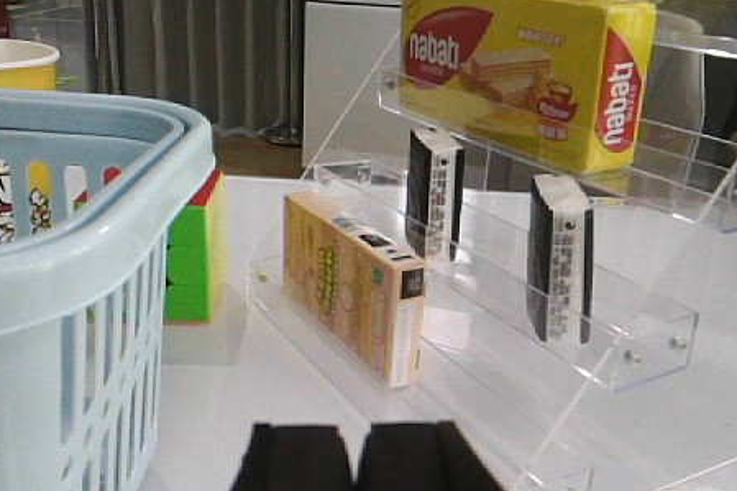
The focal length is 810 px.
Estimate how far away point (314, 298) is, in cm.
56.9
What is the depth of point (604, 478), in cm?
43.5
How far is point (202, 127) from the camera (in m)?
0.359
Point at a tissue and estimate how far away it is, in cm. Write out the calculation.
Location: (558, 260)
Endpoints: (560, 176), (560, 339)
Apparent size = 339 − 176 = 163 px
Physical size ≈ 8.3 cm
Depth = focal length × physical size / apparent size = 810 × 8.3 / 163 = 41.2 cm
